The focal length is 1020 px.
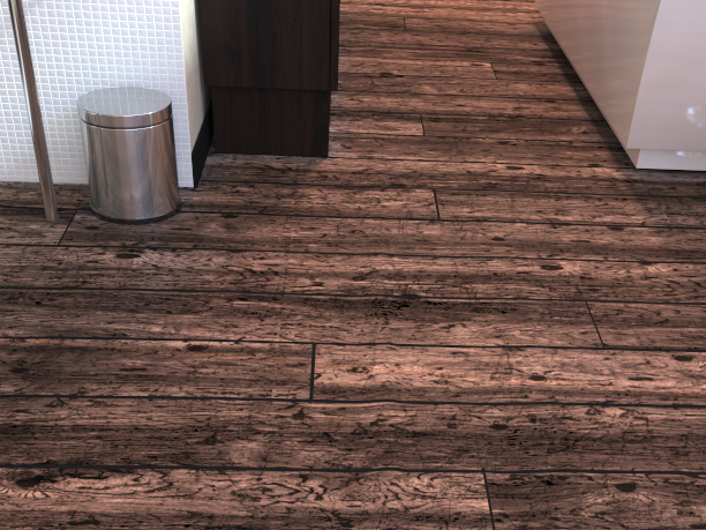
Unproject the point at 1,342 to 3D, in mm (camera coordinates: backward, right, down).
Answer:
(-2070, -691, 155)

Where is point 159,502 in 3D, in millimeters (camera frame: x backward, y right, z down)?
(-1652, -312, 384)

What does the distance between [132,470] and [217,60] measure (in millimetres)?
1455

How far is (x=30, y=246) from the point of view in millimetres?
2450

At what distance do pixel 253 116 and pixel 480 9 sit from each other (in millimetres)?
2093

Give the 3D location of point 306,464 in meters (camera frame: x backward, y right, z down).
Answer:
(-1.74, -0.08, 0.34)

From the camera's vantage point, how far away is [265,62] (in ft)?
9.43

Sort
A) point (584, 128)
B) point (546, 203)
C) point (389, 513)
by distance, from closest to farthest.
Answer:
1. point (389, 513)
2. point (546, 203)
3. point (584, 128)

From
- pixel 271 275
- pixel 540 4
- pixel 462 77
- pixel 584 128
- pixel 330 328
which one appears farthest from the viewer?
pixel 540 4

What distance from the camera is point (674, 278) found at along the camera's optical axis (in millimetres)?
2400

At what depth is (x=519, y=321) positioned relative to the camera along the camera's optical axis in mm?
2197

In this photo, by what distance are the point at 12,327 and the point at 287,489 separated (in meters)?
0.76

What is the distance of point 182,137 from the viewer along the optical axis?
2719 mm

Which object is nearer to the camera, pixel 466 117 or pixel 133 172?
pixel 133 172

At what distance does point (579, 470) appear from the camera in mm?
1743

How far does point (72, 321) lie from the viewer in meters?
2.15

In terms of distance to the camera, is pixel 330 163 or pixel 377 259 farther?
pixel 330 163

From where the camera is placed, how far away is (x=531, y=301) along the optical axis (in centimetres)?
228

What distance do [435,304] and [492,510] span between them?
2.26ft

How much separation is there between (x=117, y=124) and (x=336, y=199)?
0.61 meters

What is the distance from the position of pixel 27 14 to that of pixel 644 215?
1.63 m

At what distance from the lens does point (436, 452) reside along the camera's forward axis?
5.85 ft

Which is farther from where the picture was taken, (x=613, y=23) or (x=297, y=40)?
(x=613, y=23)
